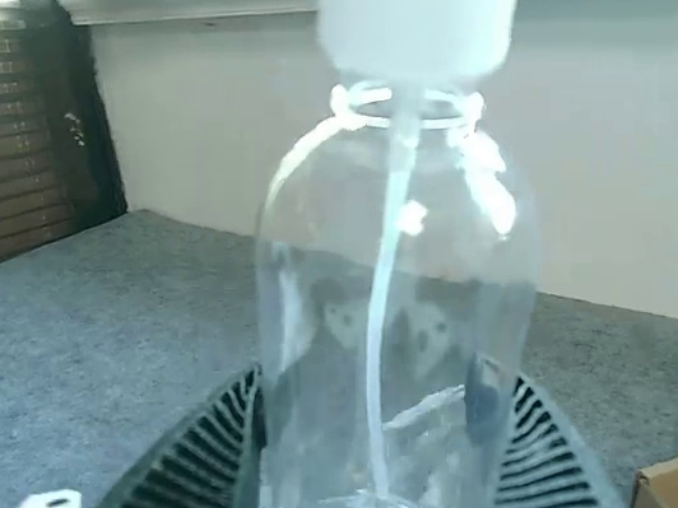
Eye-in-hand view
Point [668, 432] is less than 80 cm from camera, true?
Yep
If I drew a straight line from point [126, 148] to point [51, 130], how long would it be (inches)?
4.3 in
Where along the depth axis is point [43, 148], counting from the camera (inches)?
28.5 in
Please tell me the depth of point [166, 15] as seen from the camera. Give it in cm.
66.2 cm
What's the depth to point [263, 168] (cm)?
67.4 cm
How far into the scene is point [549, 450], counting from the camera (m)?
0.125 m
